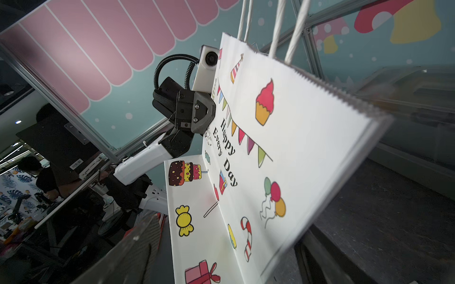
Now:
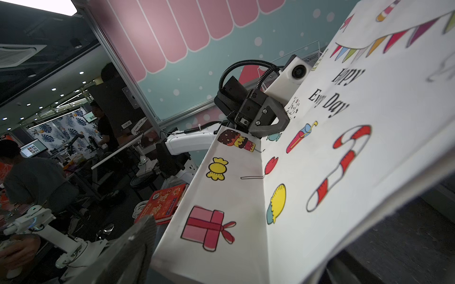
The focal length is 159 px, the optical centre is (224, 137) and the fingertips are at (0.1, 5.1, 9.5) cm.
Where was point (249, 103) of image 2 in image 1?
[181, 105]
